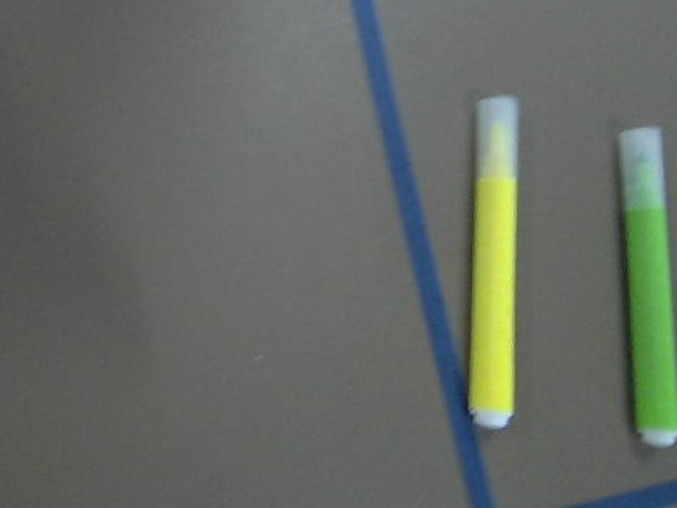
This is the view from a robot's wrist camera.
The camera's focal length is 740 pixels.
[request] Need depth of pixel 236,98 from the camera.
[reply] 28.7 centimeters
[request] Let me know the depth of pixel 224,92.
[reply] 28.6 centimeters
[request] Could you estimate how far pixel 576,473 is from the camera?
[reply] 31.1 centimeters
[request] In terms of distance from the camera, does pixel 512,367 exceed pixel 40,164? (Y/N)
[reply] Y
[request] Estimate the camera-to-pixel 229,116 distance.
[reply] 28.5 centimeters
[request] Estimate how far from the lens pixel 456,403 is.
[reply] 29.9 centimeters
